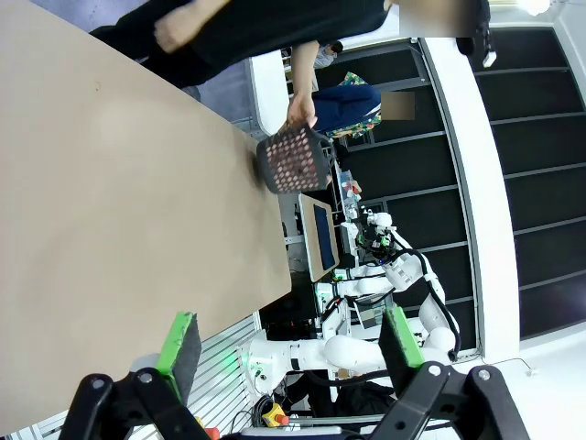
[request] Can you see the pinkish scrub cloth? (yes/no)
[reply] No.
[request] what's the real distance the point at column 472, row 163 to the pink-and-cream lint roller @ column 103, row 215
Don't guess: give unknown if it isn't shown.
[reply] unknown
[request] How far away does the point at column 158, row 249 sit from the point where this was shot?
[reply] 0.59 meters.
[request] between the point at column 358, row 306 and the basket which is further from camera
Don't guess: give unknown if it isn't shown.
[reply] The point at column 358, row 306.
